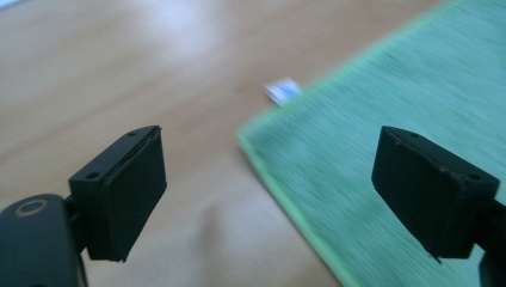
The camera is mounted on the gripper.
The small white label sits 18 centimetres from the camera.
From the image, the width of the small white label is estimated at 2 centimetres.
